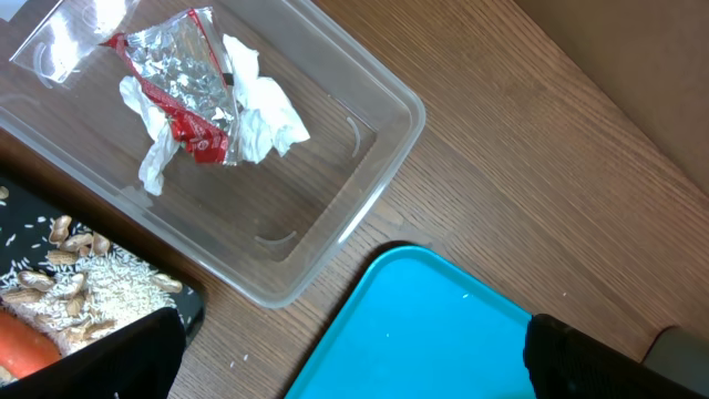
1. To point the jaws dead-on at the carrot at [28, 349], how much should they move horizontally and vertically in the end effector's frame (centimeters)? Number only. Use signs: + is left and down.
+26.1, +16.0
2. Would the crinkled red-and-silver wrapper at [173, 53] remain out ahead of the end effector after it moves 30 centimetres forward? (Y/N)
N
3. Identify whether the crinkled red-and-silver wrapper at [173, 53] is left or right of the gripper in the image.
left
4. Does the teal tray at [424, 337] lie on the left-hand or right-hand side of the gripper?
right
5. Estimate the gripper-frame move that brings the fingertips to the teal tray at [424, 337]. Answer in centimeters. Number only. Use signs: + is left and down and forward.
-7.0, +21.4, +19.6
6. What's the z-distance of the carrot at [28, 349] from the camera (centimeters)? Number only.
28.4
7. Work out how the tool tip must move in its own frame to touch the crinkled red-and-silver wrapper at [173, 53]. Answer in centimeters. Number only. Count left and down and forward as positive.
+13.9, -5.3, +22.1
